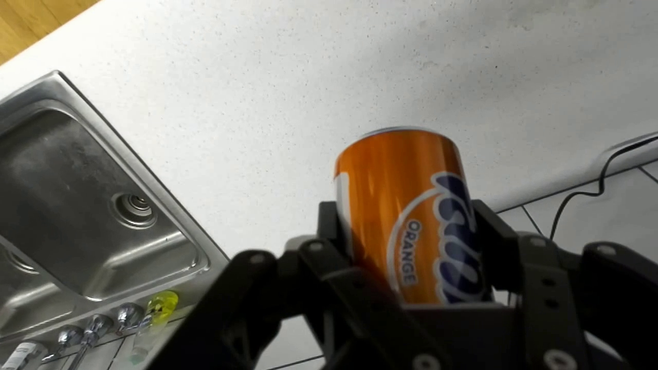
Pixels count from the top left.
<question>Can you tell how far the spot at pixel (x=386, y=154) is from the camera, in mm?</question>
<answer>147mm</answer>
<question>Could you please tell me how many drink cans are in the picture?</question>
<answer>Just one.</answer>
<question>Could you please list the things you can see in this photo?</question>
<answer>I can see a drink can, a black gripper, a pale counter, a metal sink, a tap, bottles, white tiles and a black cord.</answer>
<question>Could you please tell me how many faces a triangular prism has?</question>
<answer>A triangular prism has five faces.</answer>
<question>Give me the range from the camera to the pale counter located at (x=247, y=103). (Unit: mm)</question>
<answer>619mm</answer>
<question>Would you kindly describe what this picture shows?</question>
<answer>A black gripper holds an orange drink can above a pale kitchen counter, with a stainless steel sink to the left.</answer>
